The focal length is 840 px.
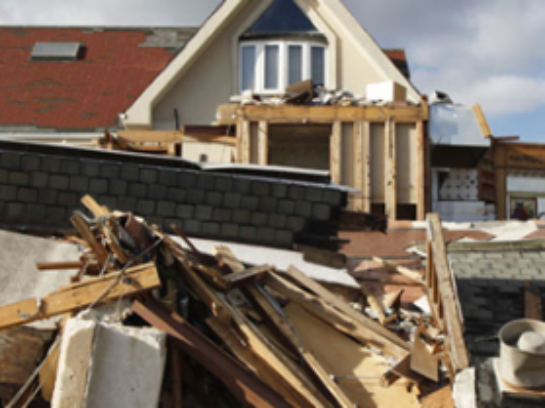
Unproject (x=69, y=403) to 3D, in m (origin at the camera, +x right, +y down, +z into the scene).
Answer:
(-1.60, 1.57, 6.58)

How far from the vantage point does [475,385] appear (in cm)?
707

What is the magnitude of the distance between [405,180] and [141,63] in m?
8.52

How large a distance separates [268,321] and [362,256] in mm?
4510

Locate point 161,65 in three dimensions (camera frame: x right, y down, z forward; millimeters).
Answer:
(-2891, -3594, 22054)

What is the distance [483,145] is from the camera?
1871 cm

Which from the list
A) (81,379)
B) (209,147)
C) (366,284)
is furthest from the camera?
(209,147)

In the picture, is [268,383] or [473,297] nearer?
[268,383]

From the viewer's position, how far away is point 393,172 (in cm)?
1678

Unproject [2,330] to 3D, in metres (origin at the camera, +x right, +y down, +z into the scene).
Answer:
(-2.49, 1.17, 7.74)

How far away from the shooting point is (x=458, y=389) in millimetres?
7064

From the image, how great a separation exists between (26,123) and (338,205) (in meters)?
10.7

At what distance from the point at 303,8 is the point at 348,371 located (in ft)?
43.9

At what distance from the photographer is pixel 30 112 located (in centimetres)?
1971

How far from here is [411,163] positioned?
17005 millimetres

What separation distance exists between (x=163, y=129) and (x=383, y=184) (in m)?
5.54

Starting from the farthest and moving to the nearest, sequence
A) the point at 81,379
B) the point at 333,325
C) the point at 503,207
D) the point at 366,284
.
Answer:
1. the point at 503,207
2. the point at 366,284
3. the point at 333,325
4. the point at 81,379

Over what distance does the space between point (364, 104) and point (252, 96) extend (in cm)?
226

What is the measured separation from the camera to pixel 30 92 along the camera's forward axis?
2039 centimetres

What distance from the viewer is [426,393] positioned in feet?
24.2

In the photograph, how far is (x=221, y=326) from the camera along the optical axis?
25.4ft

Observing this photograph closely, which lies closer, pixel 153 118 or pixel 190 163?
pixel 190 163

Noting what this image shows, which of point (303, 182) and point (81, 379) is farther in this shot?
point (303, 182)
